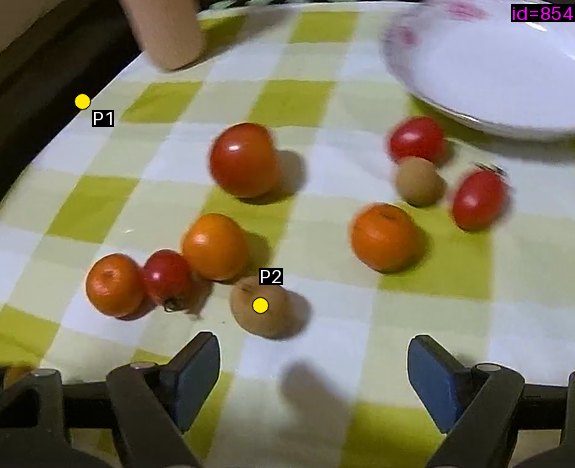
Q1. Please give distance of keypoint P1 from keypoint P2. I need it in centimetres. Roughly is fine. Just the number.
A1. 32

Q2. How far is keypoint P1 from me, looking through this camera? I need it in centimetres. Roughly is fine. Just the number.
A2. 40

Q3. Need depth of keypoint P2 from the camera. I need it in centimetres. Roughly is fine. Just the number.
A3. 20

